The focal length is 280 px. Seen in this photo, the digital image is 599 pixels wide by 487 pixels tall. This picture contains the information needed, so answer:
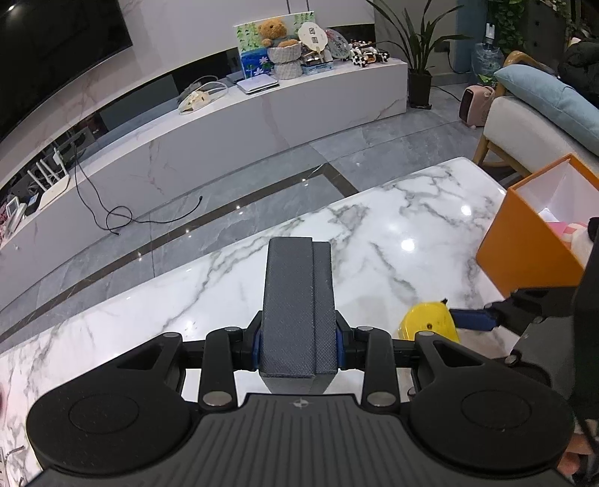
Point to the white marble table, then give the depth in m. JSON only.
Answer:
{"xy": [374, 232], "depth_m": 0.340}

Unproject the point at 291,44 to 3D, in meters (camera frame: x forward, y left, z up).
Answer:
(0.936, 0.043, 0.871)

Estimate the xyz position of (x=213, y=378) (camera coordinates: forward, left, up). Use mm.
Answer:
(69, 24, -35)

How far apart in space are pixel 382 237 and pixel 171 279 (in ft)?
0.91

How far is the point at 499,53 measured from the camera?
47.28 inches

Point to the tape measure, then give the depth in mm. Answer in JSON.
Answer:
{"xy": [427, 318], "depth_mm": 193}

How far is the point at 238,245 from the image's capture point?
14.23 inches

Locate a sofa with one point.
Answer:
[532, 124]

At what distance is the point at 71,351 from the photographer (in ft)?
0.95

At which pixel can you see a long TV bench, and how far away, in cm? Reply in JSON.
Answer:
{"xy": [262, 112], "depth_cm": 103.0}

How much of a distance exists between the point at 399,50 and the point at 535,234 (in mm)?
1532

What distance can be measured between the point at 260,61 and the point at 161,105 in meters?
0.50

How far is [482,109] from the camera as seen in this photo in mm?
1110

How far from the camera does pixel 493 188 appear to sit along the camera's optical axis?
36.1 centimetres

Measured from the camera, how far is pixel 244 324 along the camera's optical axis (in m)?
0.29

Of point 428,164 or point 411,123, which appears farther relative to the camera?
point 411,123

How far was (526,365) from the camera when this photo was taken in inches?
3.83

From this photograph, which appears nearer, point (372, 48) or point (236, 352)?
point (236, 352)

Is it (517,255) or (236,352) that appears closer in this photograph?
(236,352)

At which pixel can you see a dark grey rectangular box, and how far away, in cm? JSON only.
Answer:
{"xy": [296, 285], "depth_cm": 11.6}

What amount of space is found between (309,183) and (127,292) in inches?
32.11

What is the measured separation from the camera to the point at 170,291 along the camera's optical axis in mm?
332
